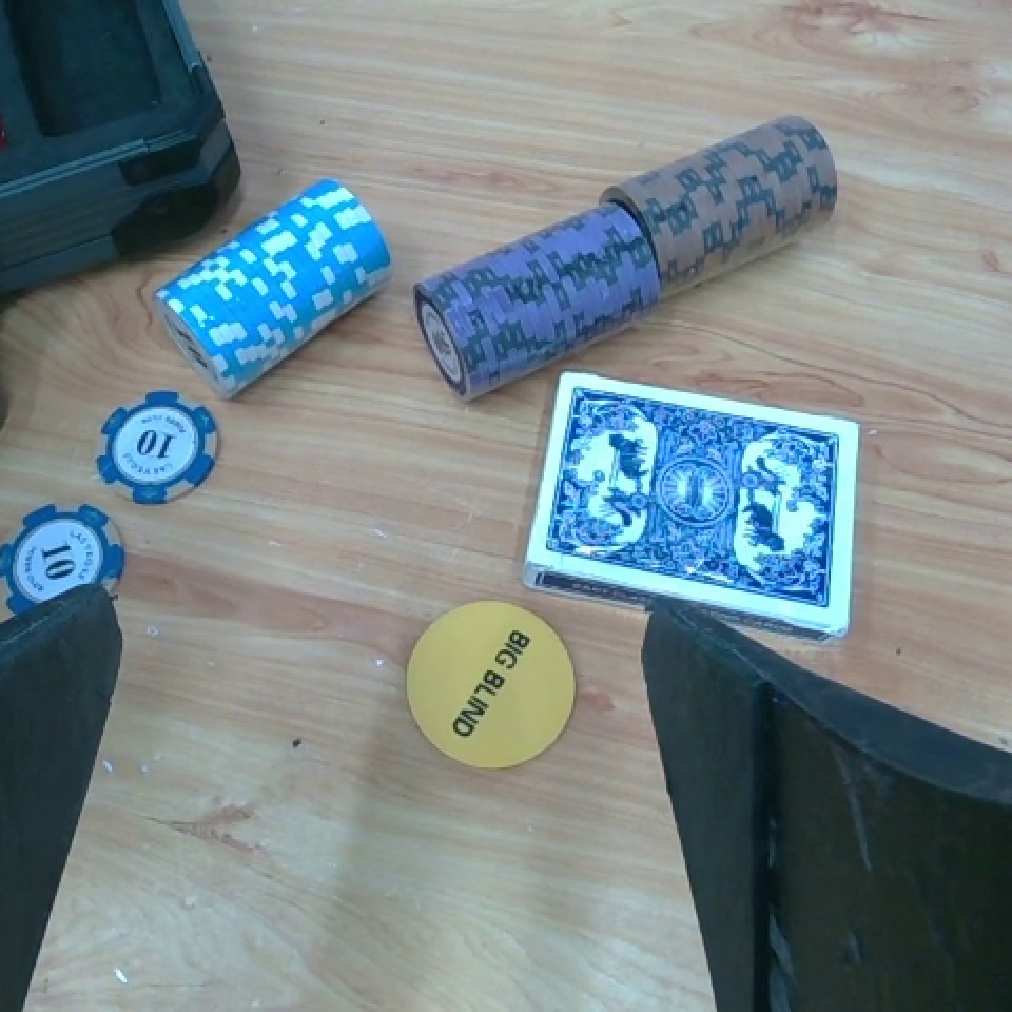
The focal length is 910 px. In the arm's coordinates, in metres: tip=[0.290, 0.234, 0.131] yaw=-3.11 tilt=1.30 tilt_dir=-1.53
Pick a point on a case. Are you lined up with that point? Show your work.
Case: at (108, 180)
Spot straight below the gripper: (414, 734)
Offset right in the image: about -0.093 m
Offset up in the image: about 0.163 m
Image right, in the arm's axes = (cos(yaw), sin(yaw)) = (cos(-3.11), sin(-3.11)) = (-1.000, -0.032)
Image up, in the arm's axes = (-sin(yaw), cos(yaw)) = (0.032, -1.000)
Move = offset right * image right + offset up * image up = -0.093 * (-1.000, -0.032) + 0.163 * (0.032, -1.000) = (0.098, -0.160) m
New position = tip + move = (0.290, 0.234) + (0.098, -0.160) = (0.388, 0.074) m
Length of the move = sqrt(0.098^2 + (-0.160)^2) = 0.188 m
Lined up (within 0.02 m)? 0.188 >= 0.02, so no
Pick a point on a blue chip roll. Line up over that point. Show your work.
Blue chip roll: at (300, 268)
Spot straight below the gripper: (414, 734)
Offset right in the image: about -0.032 m
Offset up in the image: about 0.134 m
Image right, in the arm's axes = (cos(yaw), sin(yaw)) = (cos(-3.11), sin(-3.11)) = (-1.000, -0.032)
Image up, in the arm's axes = (-sin(yaw), cos(yaw)) = (0.032, -1.000)
Move = offset right * image right + offset up * image up = -0.032 * (-1.000, -0.032) + 0.134 * (0.032, -1.000) = (0.036, -0.133) m
New position = tip + move = (0.290, 0.234) + (0.036, -0.133) = (0.326, 0.101) m
Length of the move = sqrt(0.036^2 + (-0.133)^2) = 0.138 m
Lined up already (within 0.02 m)? 0.138 >= 0.02, so no
